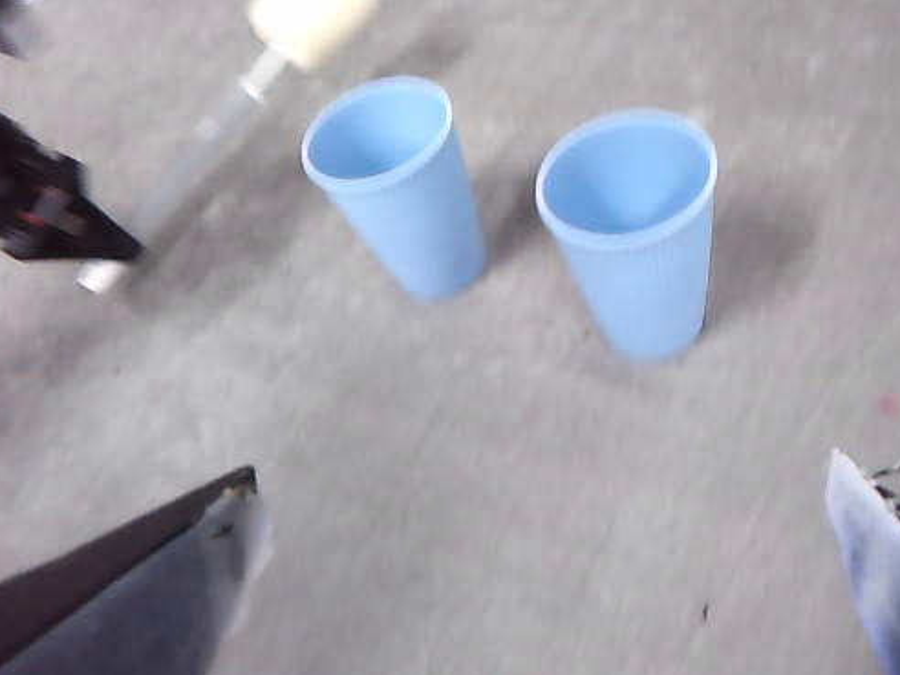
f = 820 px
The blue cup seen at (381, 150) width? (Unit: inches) roughly 2.8 inches
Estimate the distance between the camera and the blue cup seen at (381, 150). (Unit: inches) roughly 18.3 inches
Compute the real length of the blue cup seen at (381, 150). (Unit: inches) roughly 4.8 inches
